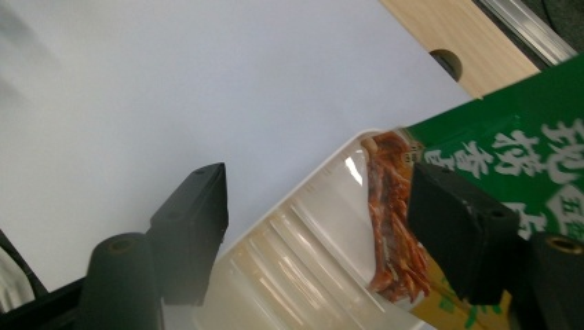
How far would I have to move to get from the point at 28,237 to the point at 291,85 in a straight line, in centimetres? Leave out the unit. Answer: 35.5
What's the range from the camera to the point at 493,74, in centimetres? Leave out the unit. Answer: 35.9
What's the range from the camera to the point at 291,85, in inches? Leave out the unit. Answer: 13.4
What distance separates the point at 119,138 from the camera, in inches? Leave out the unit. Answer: 13.7
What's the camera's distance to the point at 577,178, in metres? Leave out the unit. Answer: 0.133
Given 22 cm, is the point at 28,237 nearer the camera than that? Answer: No
